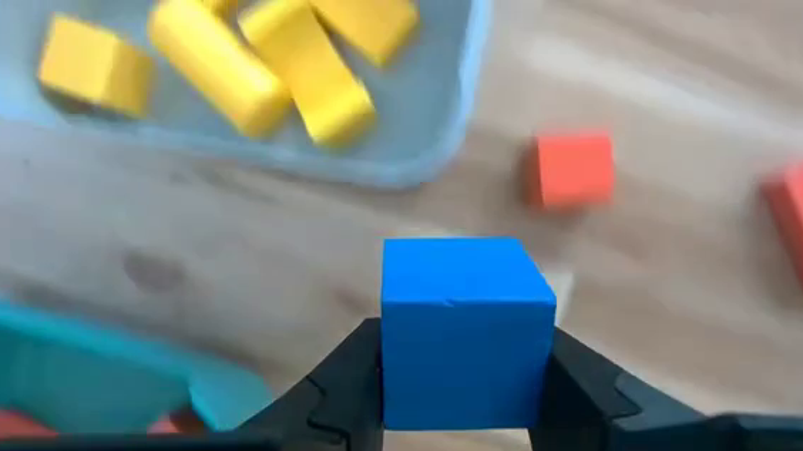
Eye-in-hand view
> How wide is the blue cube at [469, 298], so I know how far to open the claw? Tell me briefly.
Somewhere near 0.030 m.
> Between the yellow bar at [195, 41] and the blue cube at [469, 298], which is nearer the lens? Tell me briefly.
The blue cube is closer to the camera.
